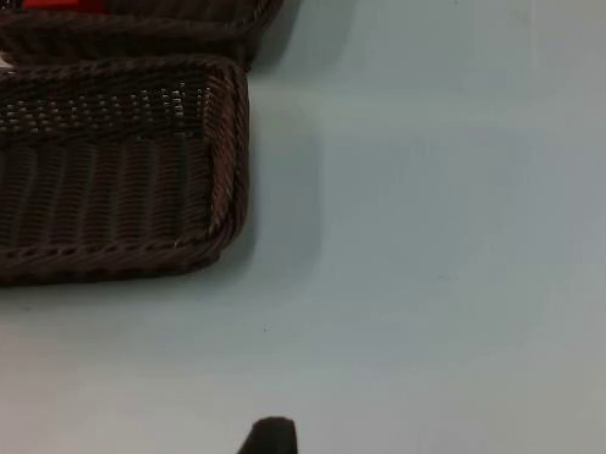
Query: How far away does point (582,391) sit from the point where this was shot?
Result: 16.6 inches
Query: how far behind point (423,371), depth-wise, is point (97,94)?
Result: 5.6 inches
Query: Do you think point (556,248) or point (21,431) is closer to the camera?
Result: Point (21,431)
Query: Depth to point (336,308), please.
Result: 18.7 inches
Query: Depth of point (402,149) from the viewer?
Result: 22.7 inches
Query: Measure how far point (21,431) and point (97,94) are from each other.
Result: 10.4 inches
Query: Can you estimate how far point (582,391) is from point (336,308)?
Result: 6.1 inches
